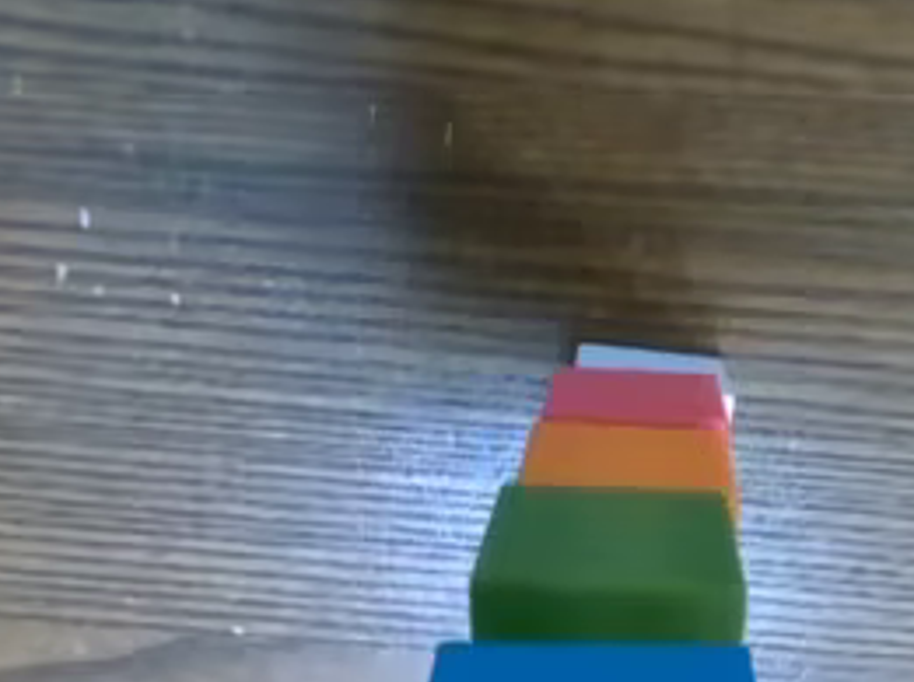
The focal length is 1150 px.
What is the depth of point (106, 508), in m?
0.219
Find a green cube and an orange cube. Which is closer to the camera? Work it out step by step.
Green cube: pixel (607, 564), depth ≈ 10.9 cm
Orange cube: pixel (639, 459), depth ≈ 13.3 cm
Comparison: 10.9 < 13.3
Closer to the camera: green cube
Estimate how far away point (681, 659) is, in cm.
9.6
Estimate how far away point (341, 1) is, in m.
0.188
